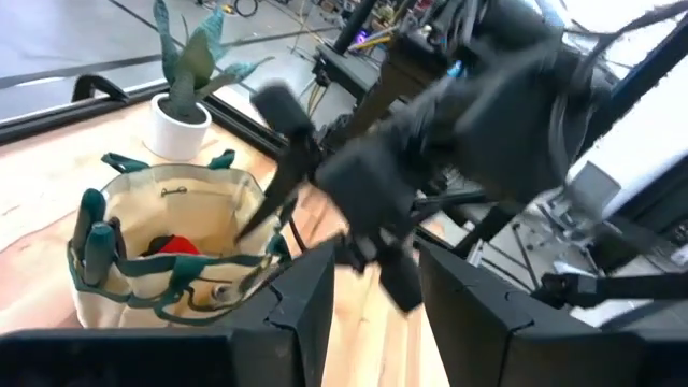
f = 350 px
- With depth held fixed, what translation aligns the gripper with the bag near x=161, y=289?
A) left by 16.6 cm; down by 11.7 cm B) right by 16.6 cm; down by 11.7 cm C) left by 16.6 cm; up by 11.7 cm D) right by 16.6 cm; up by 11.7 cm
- A
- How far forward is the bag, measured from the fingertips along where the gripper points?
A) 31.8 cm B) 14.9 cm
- B
